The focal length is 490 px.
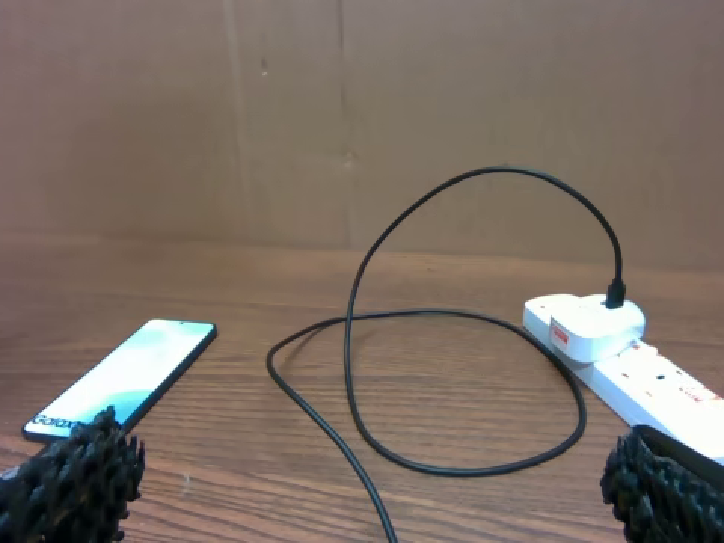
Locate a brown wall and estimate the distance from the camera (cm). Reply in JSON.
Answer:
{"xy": [510, 106], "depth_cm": 54.5}

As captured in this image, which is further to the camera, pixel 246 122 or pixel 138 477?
pixel 246 122

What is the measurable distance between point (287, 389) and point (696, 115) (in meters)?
0.503

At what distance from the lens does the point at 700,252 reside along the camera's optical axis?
55.8cm

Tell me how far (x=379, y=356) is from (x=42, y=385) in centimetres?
28.5

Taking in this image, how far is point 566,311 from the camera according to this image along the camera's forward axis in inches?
15.12

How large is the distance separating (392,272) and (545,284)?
0.577 feet

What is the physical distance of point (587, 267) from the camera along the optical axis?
57.5 cm

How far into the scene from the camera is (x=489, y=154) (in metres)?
0.572

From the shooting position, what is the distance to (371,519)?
0.288 metres

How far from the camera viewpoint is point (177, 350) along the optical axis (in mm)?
443

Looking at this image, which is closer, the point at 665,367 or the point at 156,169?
the point at 665,367

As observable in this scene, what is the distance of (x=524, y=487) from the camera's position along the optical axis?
0.985ft

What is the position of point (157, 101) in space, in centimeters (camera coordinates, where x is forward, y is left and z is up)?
(64.3, 26.4, 22.0)

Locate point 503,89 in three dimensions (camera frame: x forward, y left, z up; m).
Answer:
(0.540, -0.158, 0.204)

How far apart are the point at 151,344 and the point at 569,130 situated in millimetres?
489

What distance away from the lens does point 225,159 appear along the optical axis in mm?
654

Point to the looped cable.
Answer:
(495, 169)

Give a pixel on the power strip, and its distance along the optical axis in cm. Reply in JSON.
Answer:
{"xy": [631, 355], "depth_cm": 37.2}

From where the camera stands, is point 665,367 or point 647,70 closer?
point 665,367
